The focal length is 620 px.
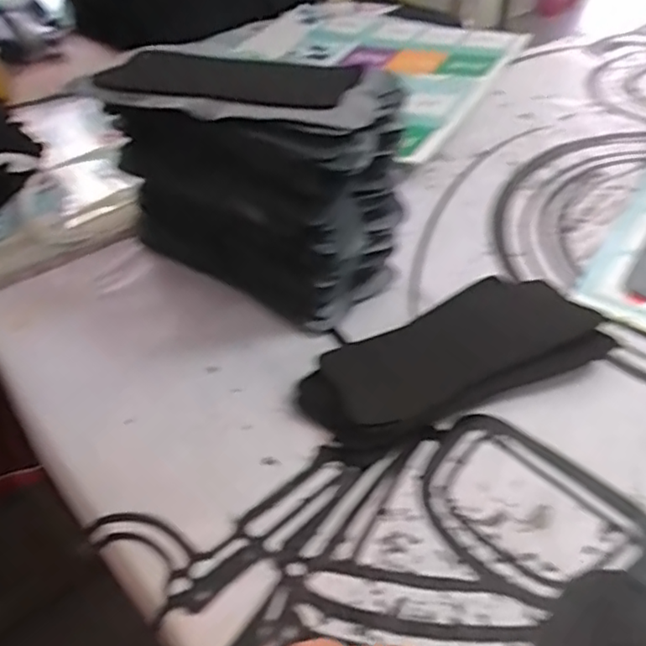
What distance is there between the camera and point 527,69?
2.624 ft

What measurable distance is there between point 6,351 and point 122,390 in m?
0.12

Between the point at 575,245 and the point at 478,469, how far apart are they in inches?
9.68

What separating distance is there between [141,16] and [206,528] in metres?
0.83

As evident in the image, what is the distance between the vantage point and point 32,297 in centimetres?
51.0

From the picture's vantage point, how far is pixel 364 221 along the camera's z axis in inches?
16.97

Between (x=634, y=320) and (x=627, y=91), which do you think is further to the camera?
(x=627, y=91)

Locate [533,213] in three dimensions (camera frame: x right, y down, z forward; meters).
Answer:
(0.188, -0.098, 0.551)

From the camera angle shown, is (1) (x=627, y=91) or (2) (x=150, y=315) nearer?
(2) (x=150, y=315)

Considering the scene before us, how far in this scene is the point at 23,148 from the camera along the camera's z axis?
24.47 inches

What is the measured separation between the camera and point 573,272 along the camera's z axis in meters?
0.49

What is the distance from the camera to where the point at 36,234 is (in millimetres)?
569

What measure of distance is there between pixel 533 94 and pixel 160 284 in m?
0.53

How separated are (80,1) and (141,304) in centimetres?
64.0

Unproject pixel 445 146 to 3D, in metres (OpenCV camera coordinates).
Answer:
(0.127, -0.183, 0.636)

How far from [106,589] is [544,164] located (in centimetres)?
103.3

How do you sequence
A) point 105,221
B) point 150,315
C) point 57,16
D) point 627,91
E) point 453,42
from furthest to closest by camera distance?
point 57,16
point 453,42
point 627,91
point 105,221
point 150,315

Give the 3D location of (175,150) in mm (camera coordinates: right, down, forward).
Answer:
(-105, -123, 441)

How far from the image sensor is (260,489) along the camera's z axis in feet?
1.17

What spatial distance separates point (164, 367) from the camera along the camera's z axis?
0.44m

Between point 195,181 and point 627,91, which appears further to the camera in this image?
point 627,91

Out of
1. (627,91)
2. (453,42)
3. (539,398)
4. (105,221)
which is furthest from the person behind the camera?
(453,42)

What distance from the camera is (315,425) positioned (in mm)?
385
